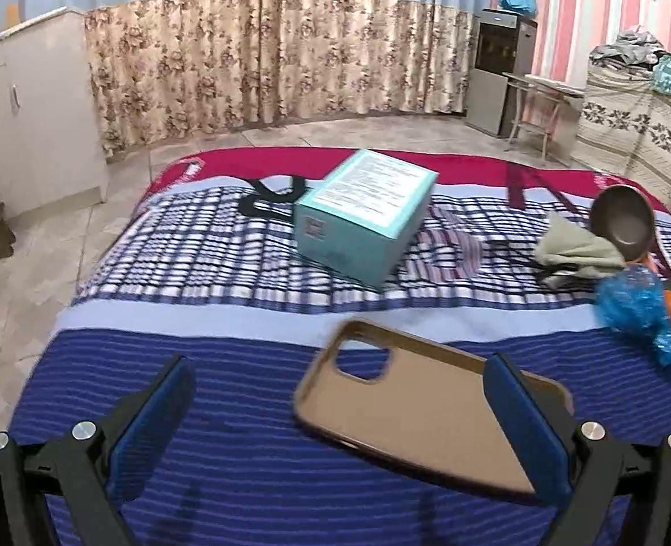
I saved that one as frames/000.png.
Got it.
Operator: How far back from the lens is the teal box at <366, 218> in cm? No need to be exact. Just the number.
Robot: 22
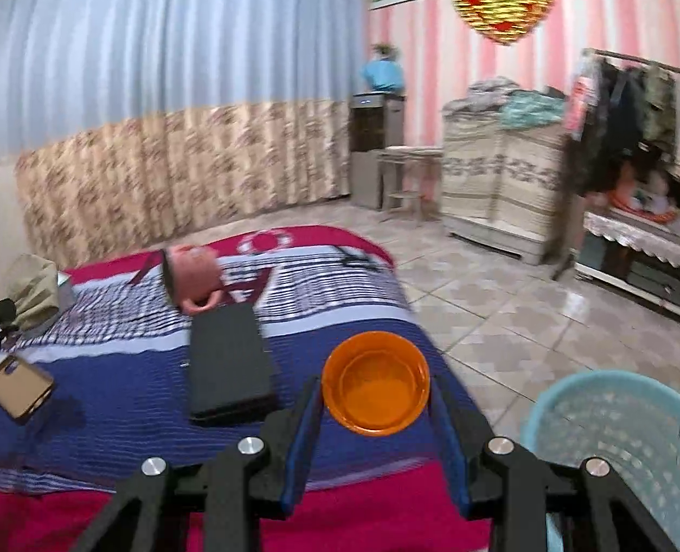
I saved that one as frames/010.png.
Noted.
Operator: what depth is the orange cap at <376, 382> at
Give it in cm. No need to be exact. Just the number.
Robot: 12
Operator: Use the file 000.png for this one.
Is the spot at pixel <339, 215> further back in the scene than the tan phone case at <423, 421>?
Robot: yes
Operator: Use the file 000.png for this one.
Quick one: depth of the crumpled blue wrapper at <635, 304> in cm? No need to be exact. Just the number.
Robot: 18
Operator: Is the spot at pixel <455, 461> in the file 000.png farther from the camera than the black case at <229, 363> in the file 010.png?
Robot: no
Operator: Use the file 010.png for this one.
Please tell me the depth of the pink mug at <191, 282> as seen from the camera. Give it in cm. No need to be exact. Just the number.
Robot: 38
